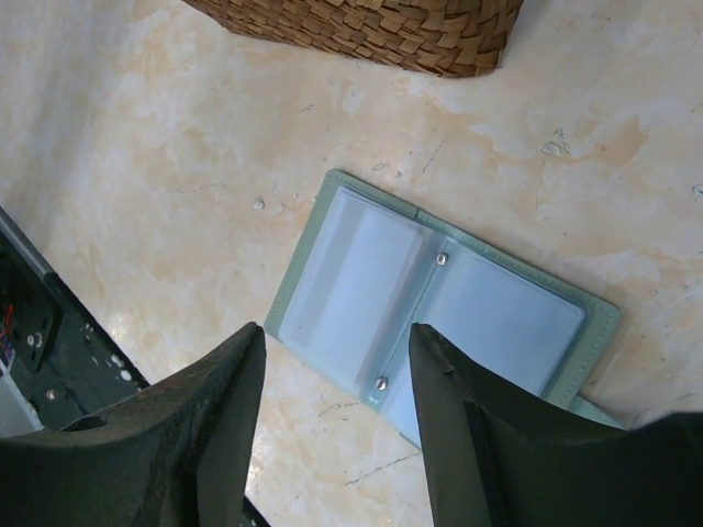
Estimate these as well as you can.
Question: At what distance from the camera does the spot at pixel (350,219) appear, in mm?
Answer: Around 248mm.

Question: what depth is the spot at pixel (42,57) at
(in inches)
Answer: About 17.3in from the camera.

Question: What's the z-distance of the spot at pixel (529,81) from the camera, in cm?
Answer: It's about 21.1cm away.

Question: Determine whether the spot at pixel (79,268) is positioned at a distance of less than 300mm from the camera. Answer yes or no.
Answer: No.

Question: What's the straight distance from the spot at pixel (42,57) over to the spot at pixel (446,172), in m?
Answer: The distance is about 0.421m.

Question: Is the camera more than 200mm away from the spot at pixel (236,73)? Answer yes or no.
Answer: Yes.

